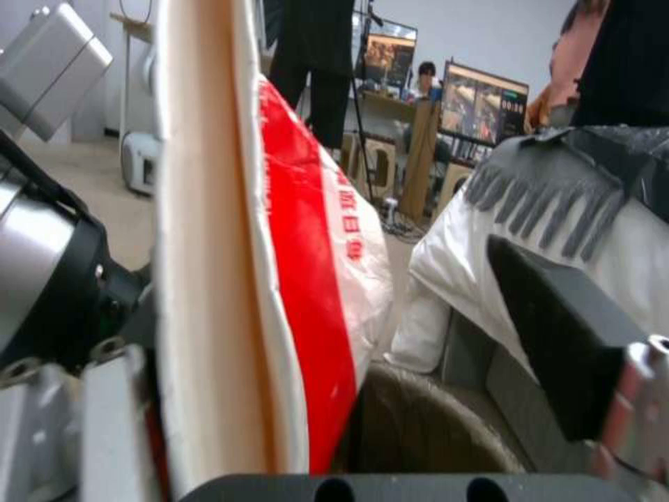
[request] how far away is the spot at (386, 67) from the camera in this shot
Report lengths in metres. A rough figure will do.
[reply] About 3.04 m.
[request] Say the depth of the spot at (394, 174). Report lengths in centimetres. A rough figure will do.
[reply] Approximately 284 cm.
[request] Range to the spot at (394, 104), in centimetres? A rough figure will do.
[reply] 297 cm.
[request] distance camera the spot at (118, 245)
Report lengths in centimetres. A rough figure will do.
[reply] It's about 130 cm away.
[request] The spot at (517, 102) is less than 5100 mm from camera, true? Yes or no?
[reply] yes
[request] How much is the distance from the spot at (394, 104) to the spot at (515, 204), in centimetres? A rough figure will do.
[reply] ~247 cm
